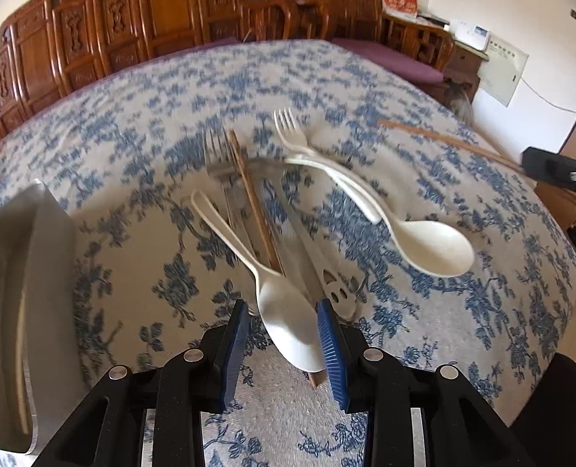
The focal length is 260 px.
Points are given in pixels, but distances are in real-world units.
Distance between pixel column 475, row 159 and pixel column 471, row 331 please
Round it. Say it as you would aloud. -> twenty-four centimetres
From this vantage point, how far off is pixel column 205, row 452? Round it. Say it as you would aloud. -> ten centimetres
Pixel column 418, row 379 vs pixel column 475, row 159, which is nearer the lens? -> pixel column 418, row 379
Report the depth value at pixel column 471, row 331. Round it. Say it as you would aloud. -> fourteen centimetres
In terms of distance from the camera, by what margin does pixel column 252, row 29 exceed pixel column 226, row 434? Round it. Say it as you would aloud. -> seventy-two centimetres
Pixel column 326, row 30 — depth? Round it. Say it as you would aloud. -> sixty-two centimetres
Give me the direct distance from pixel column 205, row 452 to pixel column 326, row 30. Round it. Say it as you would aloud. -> ninety-four centimetres
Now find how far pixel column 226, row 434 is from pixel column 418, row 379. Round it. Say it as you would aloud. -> ten centimetres
